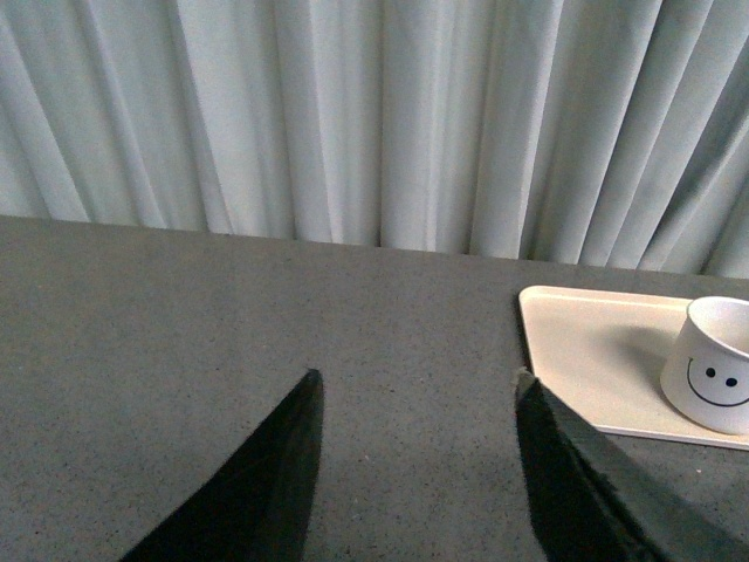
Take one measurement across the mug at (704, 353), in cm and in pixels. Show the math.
True size: about 11.3 cm
Endpoints: (704, 297), (704, 426)
Apparent size = 426 - 297 = 129 px
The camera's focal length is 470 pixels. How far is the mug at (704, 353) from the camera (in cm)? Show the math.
Depth = focal length * true size / apparent size = 470 * 11.3 / 129 = 41.2 cm
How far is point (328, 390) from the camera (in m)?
0.44
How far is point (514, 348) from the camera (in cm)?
50.3
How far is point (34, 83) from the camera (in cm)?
63.6
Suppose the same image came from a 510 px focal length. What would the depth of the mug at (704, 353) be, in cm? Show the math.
Depth = focal length * true size / apparent size = 510 * 11.3 / 129 = 44.7 cm
